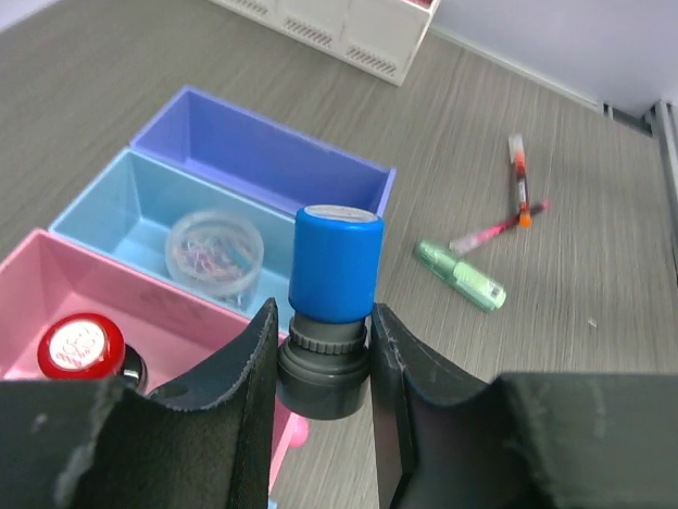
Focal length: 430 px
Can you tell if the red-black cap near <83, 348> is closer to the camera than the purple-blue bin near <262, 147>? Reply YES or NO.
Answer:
YES.
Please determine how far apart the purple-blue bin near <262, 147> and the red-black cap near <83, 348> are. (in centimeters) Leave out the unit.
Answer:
19.7
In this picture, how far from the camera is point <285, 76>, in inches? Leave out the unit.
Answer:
18.0
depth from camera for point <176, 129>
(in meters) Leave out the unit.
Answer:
0.320
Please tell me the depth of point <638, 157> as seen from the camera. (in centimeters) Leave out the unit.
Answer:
54.9
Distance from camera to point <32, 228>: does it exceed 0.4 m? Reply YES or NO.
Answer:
NO.
